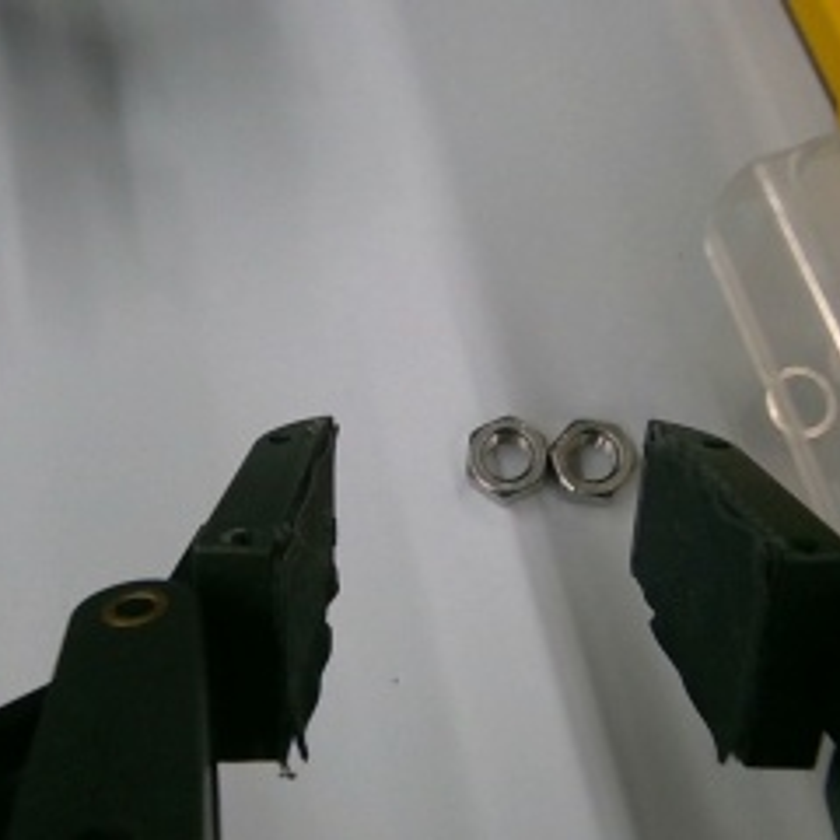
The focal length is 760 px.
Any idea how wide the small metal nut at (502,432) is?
about 2.3 cm
